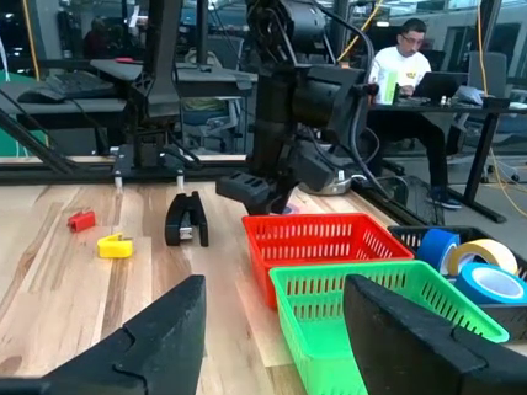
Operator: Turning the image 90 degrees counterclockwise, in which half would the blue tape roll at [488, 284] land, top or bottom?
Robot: Top.
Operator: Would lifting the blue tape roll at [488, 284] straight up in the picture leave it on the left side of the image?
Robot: No.
